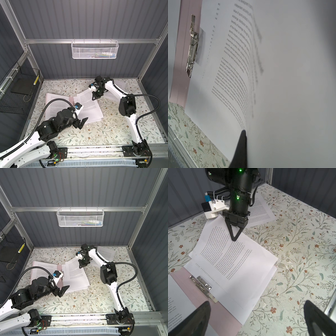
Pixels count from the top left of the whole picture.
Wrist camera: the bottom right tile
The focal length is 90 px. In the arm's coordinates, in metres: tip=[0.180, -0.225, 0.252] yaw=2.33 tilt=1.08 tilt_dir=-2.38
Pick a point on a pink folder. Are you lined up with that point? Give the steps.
Pink folder: pixel (224, 317)
Where the gripper would land if lowered straight down: (256, 317)
Error right in the image: about -0.099 m
Error up in the image: about 0.000 m
Image right, in the arm's axes = (cos(yaw), sin(yaw)) = (cos(2.33), sin(2.33)) = (-0.688, 0.725)
Image up, in the arm's axes = (-sin(yaw), cos(yaw)) = (-0.725, -0.688)
Move = error right * image right + error up * image up = -0.099 * (-0.688, 0.725) + 0.000 * (-0.725, -0.688) = (0.068, -0.072) m
New position = tip + move = (0.180, -0.225) + (0.068, -0.072) = (0.248, -0.297) m
Distance to move = sqrt(0.068^2 + (-0.072)^2) = 0.099 m
Lined up (within 0.02 m)? 0.099 >= 0.02, so no
